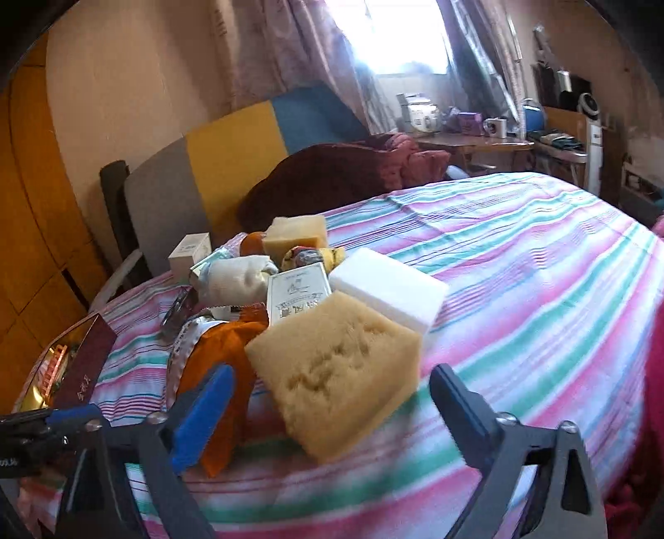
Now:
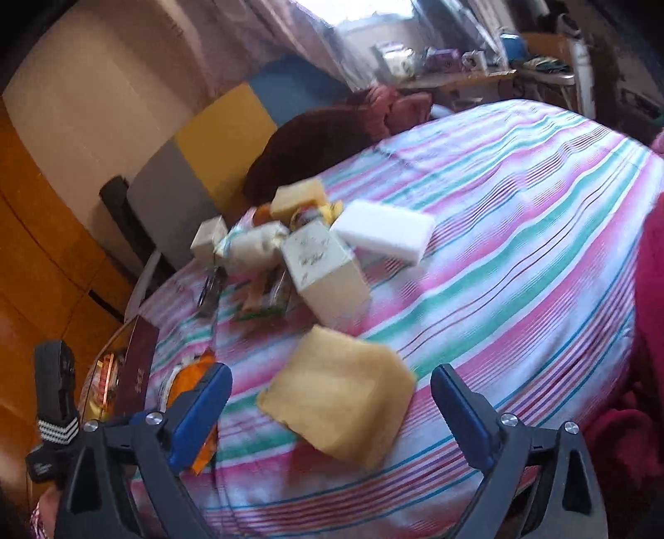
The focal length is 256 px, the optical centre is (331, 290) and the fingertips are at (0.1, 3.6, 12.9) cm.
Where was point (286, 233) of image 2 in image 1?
[275, 271]
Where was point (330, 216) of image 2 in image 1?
[331, 261]
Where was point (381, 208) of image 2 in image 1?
[388, 263]
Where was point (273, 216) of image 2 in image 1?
[265, 247]
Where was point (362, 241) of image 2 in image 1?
[362, 299]
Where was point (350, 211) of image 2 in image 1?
[353, 261]
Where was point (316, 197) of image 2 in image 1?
[316, 237]
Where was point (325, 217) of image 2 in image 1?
[324, 261]
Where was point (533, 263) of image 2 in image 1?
[550, 352]
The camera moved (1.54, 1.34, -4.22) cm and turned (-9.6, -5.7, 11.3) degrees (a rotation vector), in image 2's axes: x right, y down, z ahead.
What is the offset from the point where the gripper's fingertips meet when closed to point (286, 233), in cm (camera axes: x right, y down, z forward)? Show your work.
In image 1: (275, 271)
Lens distortion: small
Corrected for the turn = (275, 271) rotated by (9.6, 5.7, -11.3) degrees = (293, 237)
Parallax in x = 293 - 286 = 7 px, too small to triangulate
Depth: about 28.4 cm
Right of the camera: about -5.1 cm
Down from the camera: about -6.5 cm
From the fingertips = (right, down, depth) - fingertips = (-5.1, -6.5, 28.4) - (0.1, 3.6, 12.9) = (-5.2, -10.1, 15.5) cm
Between the fingers? no
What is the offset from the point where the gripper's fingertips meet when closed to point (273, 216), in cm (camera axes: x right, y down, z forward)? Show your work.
In image 1: (265, 247)
Lens distortion: small
Corrected for the turn = (265, 247) rotated by (9.6, 5.7, -11.3) degrees = (278, 215)
Parallax in x = 278 - 273 = 5 px, too small to triangulate
Depth: about 31.9 cm
Right of the camera: about -7.6 cm
Down from the camera: about -9.7 cm
From the fingertips = (right, down, depth) - fingertips = (-7.6, -9.7, 31.9) - (0.1, 3.6, 12.9) = (-7.7, -13.3, 19.0) cm
Between the fingers? no
